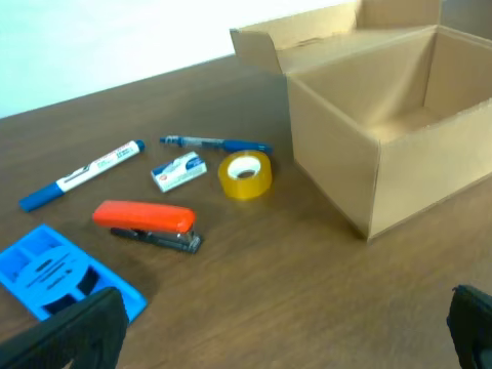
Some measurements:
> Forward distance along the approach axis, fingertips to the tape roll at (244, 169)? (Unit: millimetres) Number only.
242
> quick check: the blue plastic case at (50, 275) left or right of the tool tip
left
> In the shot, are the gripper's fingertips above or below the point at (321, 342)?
above
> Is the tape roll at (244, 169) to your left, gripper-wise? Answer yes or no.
yes
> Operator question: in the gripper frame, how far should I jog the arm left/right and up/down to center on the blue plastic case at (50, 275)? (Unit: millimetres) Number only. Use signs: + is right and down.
-185, 102
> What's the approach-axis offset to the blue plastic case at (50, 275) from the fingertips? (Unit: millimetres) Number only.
126
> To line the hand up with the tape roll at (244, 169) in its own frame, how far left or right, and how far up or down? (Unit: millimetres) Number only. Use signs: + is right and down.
-48, 64
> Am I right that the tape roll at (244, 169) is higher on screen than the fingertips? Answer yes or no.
yes
